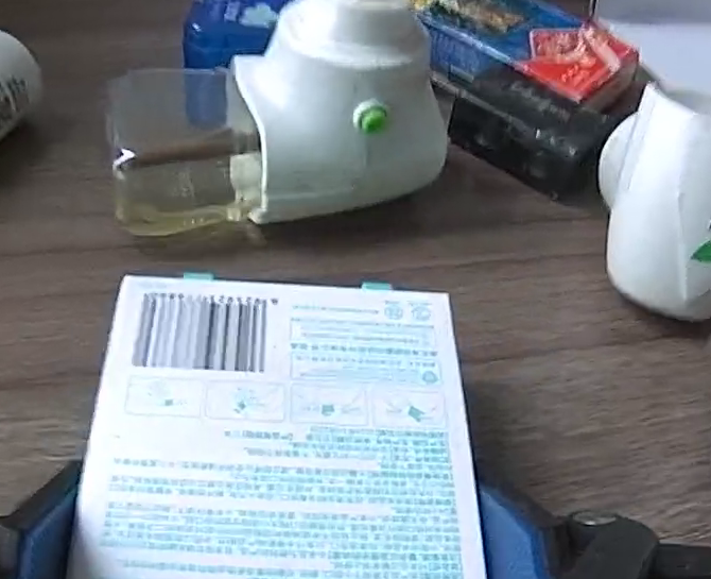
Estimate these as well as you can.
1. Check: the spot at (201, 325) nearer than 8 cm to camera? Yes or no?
No
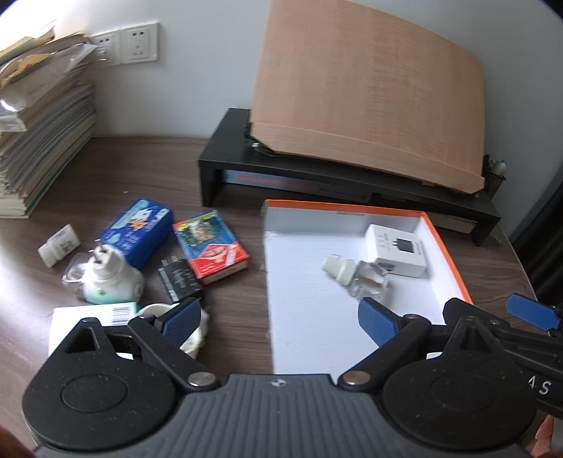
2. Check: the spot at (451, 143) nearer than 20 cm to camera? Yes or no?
No
